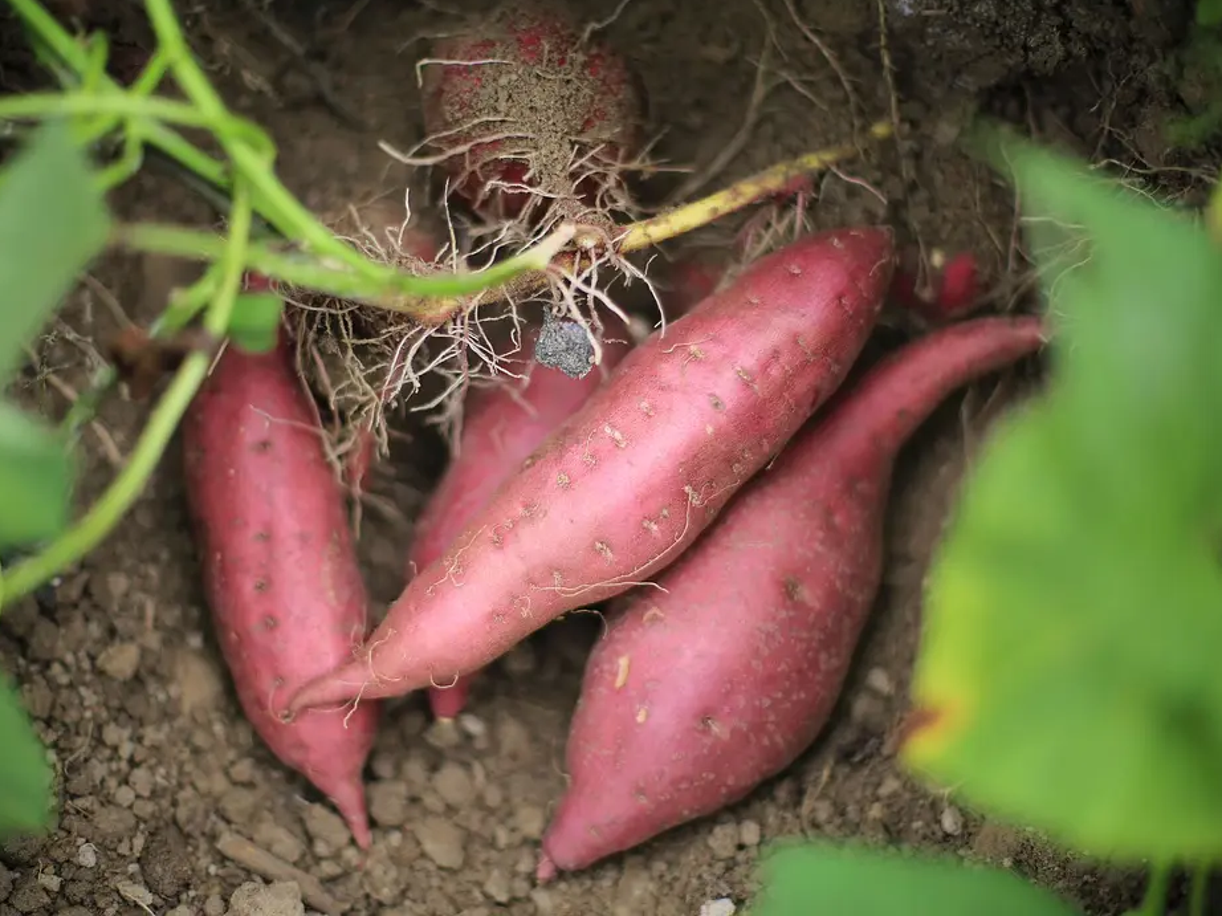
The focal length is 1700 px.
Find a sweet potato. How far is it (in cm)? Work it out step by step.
Location: (635, 464)
Opposite edges: (296, 709), (889, 245)
Apparent size = √((889 − 296)² + (709 − 245)²) = 753 px
True size ≈ 21.3 cm
Distance from the camera = focal length × true size / apparent size = 1700 × 21.3 / 753 = 48.1 cm
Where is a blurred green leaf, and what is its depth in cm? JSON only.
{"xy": [21, 255], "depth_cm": 33.3}
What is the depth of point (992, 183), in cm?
50.2
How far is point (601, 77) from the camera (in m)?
0.507
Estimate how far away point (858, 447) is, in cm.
50.1
